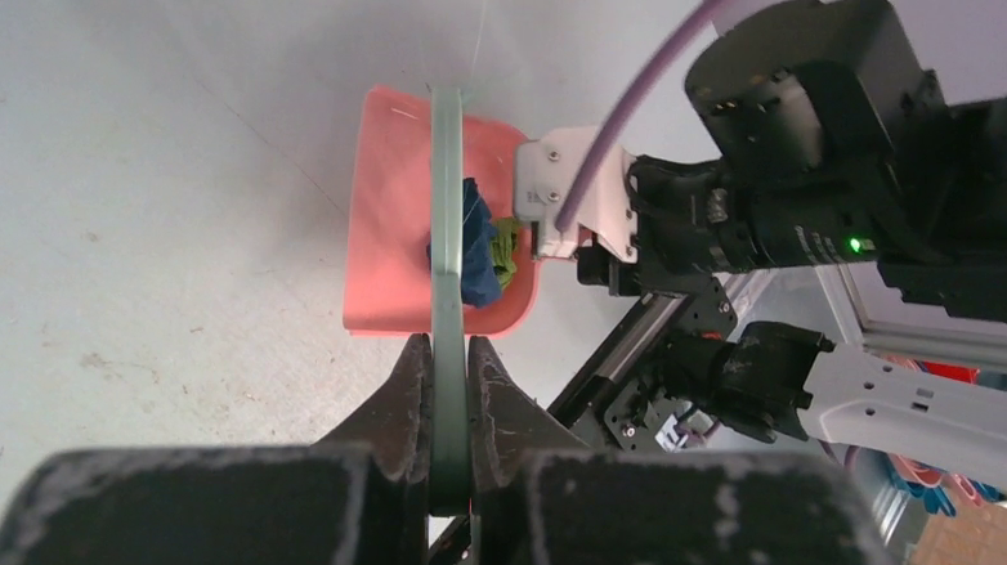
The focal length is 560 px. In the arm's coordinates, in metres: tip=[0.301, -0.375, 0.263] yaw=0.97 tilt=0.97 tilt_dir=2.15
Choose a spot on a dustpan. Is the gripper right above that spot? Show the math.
Dustpan: at (393, 227)
Going straight down, the gripper lands at: (277, 302)
Error right in the picture ~ 0.072 m
Error up in the picture ~ 0.051 m
Picture right, in the arm's axes = (cos(yaw), sin(yaw)) = (cos(0.97), sin(0.97)) = (0.565, 0.825)
Picture up, in the arm's axes = (-sin(yaw), cos(yaw)) = (-0.825, 0.565)
Move = error right * picture right + error up * picture up = 0.072 * (0.565, 0.825) + 0.051 * (-0.825, 0.565) = (-0.001, 0.088) m
Target = tip + move = (0.301, -0.375) + (-0.001, 0.088) = (0.300, -0.287) m
Distance to move = sqrt((-0.001)**2 + 0.088**2) = 0.088 m
Lined up (within 0.02 m)? 0.088 >= 0.02, so no
